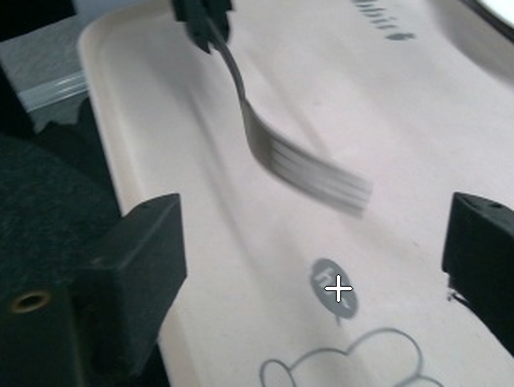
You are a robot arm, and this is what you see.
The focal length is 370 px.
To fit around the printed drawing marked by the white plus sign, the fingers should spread 0.017 m.
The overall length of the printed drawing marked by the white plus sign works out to 0.032 m.
